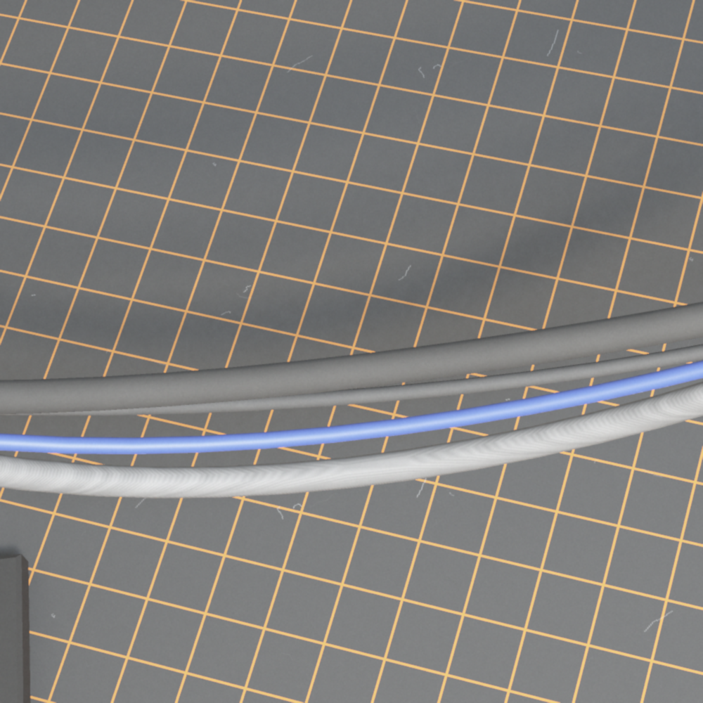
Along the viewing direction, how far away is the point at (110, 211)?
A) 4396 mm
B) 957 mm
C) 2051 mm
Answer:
B)
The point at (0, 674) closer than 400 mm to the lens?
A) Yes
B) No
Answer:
B)
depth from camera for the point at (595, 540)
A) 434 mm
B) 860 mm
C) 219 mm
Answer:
B)
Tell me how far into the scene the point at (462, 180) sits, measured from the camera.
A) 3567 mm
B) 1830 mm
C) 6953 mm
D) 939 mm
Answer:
D)
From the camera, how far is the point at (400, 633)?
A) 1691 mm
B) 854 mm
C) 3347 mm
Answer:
B)
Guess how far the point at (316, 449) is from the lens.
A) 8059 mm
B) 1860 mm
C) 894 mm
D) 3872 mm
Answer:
C)
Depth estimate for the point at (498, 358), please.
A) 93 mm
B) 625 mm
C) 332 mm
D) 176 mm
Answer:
B)
